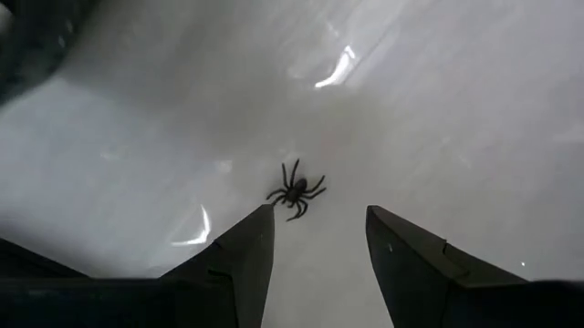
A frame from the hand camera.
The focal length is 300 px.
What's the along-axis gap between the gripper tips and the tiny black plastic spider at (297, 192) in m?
Around 0.052 meters.
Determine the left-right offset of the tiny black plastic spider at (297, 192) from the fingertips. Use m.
Left by 0.009 meters.
